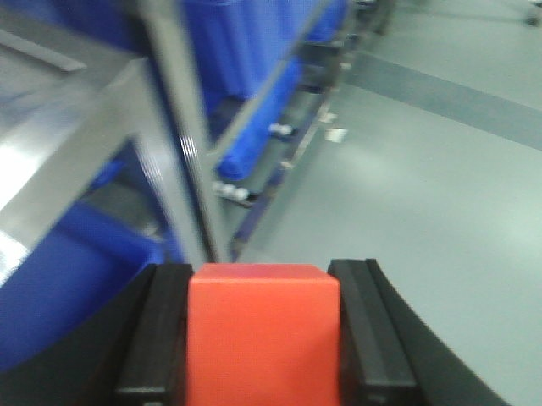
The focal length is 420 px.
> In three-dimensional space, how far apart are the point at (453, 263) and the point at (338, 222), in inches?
13.6 in.
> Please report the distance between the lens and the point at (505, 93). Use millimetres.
1638 mm.
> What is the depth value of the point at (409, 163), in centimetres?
140.2 cm.
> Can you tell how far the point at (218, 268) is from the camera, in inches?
4.3 in.
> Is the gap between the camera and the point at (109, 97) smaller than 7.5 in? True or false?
False.
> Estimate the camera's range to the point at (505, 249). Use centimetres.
122.8 cm.
